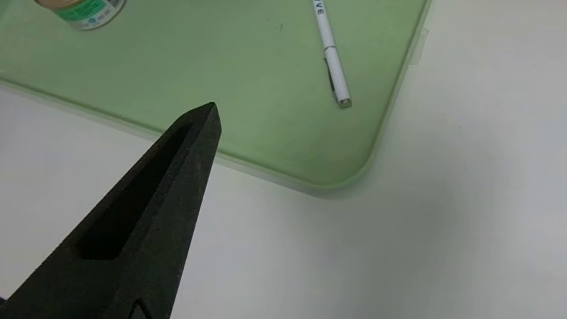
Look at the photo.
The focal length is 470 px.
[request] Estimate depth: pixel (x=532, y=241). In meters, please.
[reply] 0.262
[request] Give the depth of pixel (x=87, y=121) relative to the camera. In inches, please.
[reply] 15.6
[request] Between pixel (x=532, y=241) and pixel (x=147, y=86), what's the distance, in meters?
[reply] 0.302
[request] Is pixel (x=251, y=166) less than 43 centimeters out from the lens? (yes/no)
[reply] Yes
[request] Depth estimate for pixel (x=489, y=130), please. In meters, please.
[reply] 0.290
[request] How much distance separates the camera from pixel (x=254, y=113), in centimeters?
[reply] 34.7
